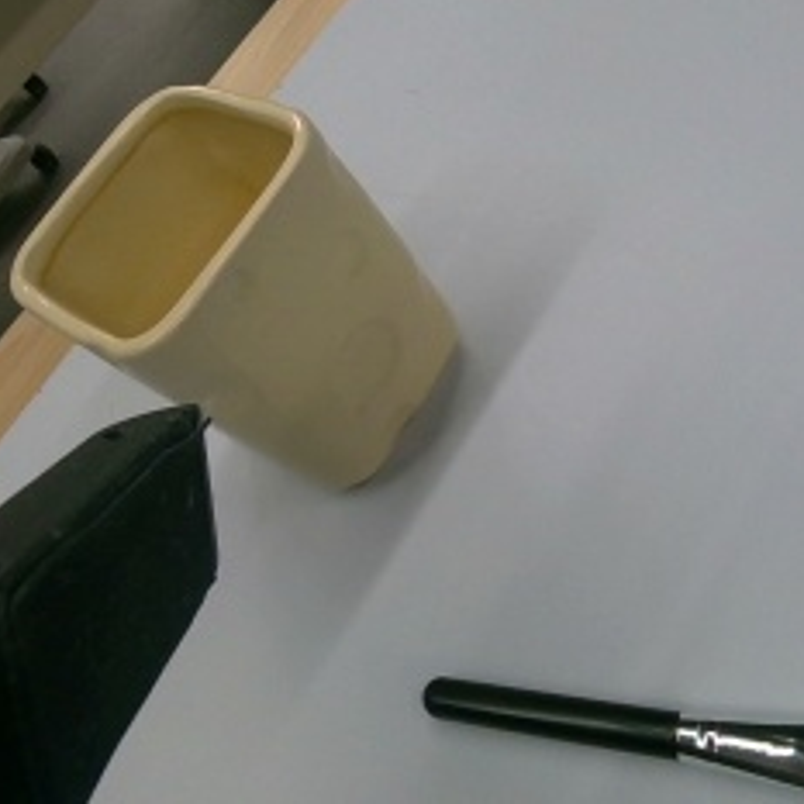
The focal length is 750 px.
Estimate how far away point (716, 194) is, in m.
0.269
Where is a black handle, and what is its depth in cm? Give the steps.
Pixel: (622, 726)
Edge pixels: (425, 694), (673, 735)
Span in pixels = √((673 - 425)² + (735 - 694)²) = 251 px
Physical span ≈ 7.0 cm
Depth = focal length × physical span / span in pixels = 750 × 7.0 / 251 = 20.9 cm
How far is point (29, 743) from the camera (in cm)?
6.0
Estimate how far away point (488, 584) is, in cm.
23.5
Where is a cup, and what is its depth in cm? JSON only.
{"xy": [215, 263], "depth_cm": 18.1}
